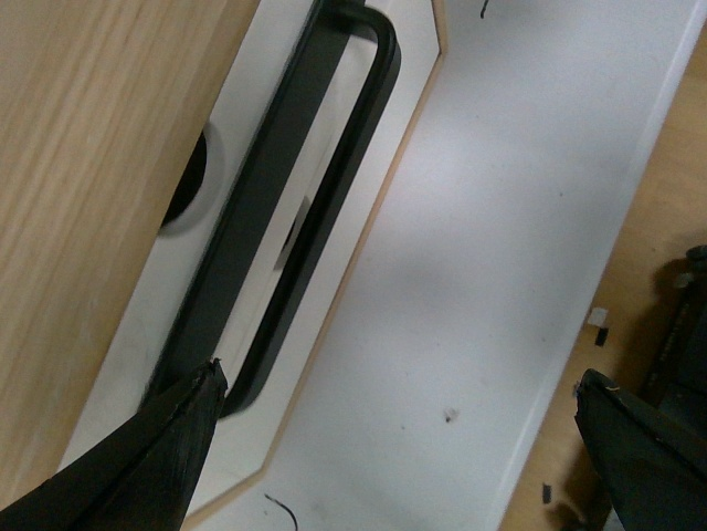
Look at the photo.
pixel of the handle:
(350, 147)
